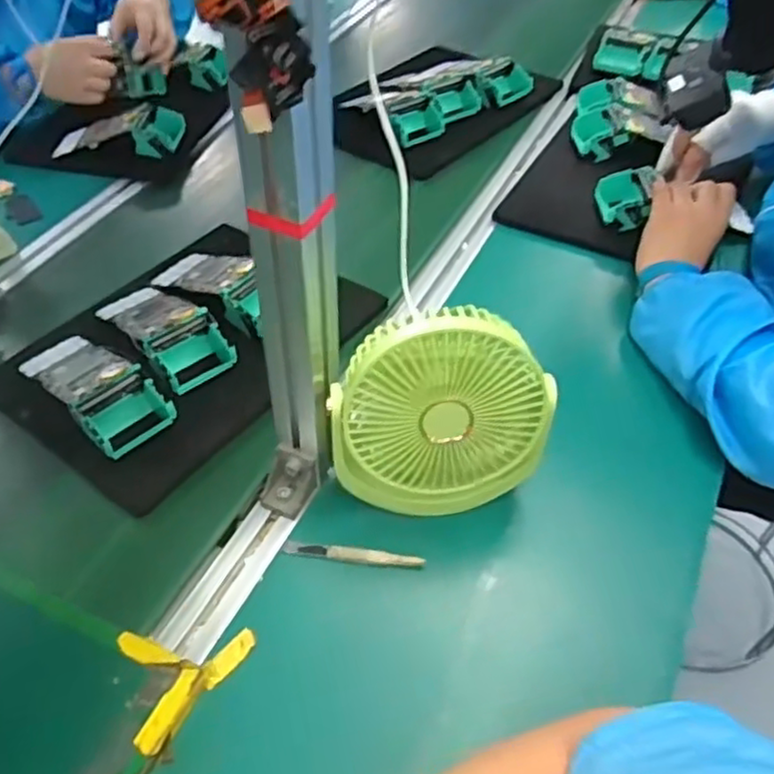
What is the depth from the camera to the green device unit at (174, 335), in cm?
69.0
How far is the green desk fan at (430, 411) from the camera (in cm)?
52.7
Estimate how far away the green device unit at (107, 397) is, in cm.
64.4
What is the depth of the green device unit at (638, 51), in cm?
104.9
